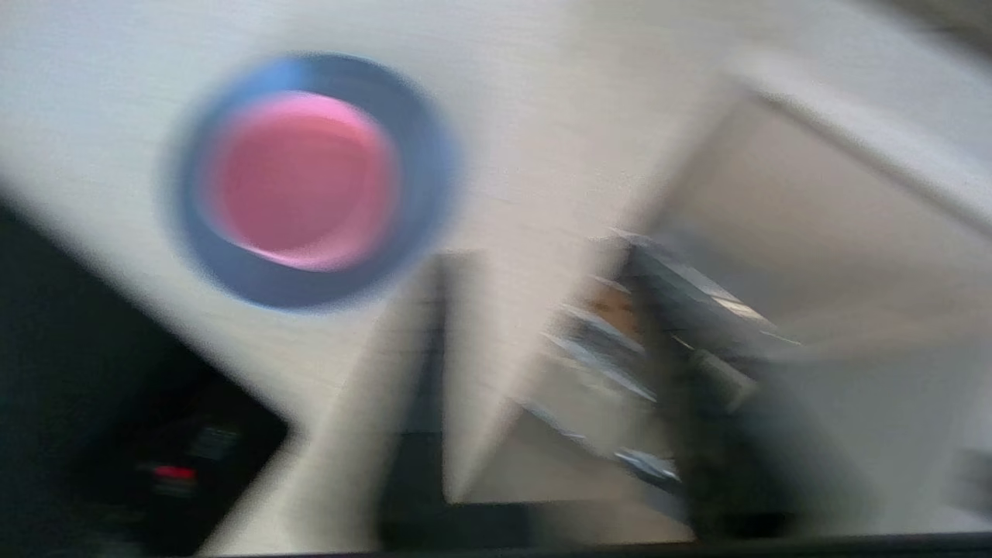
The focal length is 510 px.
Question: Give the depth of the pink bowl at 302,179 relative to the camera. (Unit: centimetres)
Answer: 37.5 centimetres

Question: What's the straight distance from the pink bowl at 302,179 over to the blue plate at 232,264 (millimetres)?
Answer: 79 millimetres

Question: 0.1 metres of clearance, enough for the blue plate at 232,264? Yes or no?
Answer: no

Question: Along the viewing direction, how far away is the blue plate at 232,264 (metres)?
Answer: 0.359 metres

